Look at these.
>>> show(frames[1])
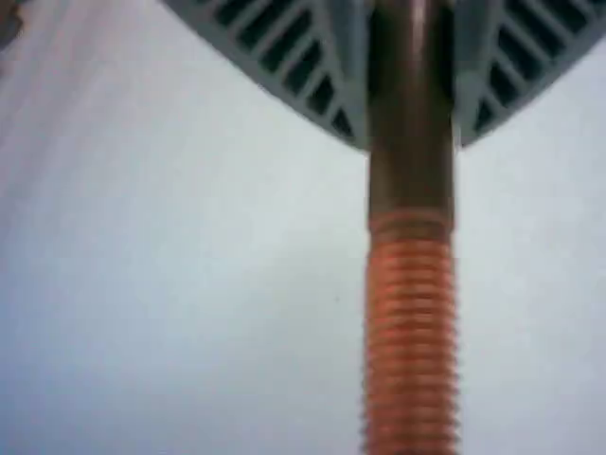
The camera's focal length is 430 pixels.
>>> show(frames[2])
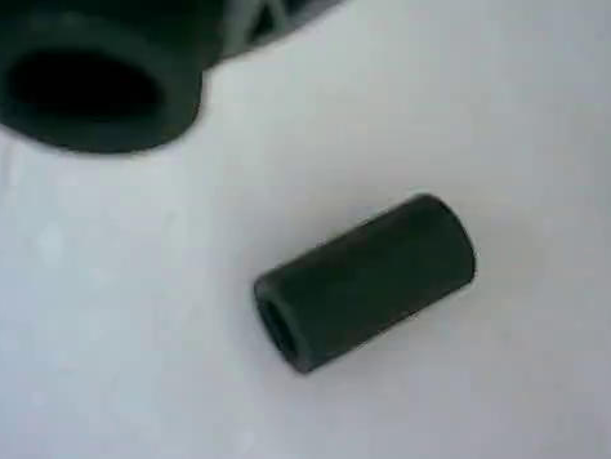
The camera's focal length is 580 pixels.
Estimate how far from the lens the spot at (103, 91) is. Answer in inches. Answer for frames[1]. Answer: Roughly 5.5 inches.
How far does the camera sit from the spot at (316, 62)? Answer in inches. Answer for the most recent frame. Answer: Roughly 9.0 inches.
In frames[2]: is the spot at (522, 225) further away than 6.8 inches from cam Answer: Yes.
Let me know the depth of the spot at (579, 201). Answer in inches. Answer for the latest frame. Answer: Roughly 8.5 inches.
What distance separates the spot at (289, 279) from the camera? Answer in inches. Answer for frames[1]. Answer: Roughly 7.0 inches.
